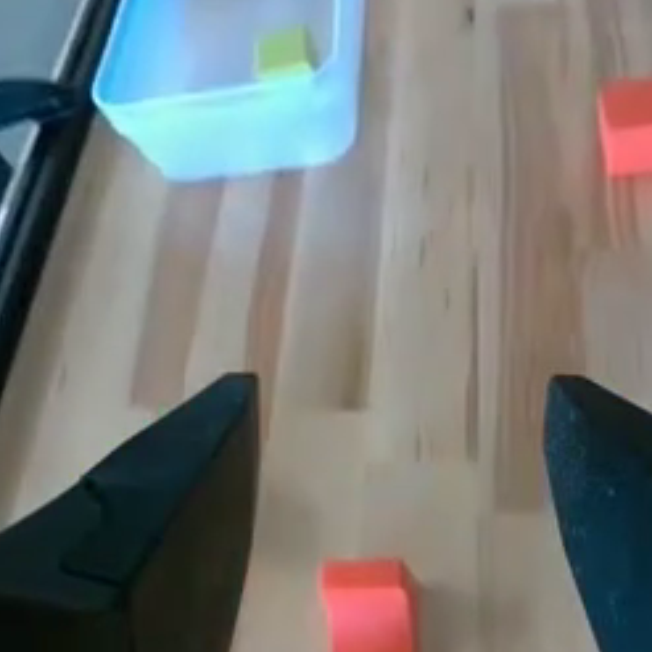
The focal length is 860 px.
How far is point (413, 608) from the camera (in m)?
0.300
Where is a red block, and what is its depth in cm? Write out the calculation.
Pixel: (365, 637)
Endpoints: (328, 646), (418, 646)
Span in the image = 418 − 328 = 90 px
Actual span ≈ 3.1 cm
Depth = focal length × actual span ÷ span in the image = 860 × 3.1 ÷ 90 = 29.6 cm
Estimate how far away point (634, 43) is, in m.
0.439
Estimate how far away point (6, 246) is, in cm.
45.6
